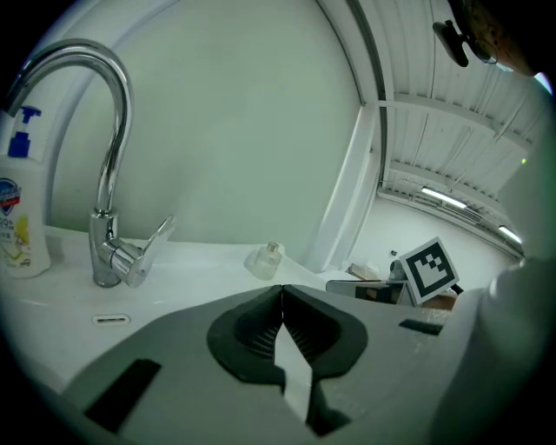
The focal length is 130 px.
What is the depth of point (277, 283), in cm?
34.5
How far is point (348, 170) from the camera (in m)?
1.167
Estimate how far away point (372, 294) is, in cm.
13.6
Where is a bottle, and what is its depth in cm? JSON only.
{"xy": [267, 260], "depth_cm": 33.7}
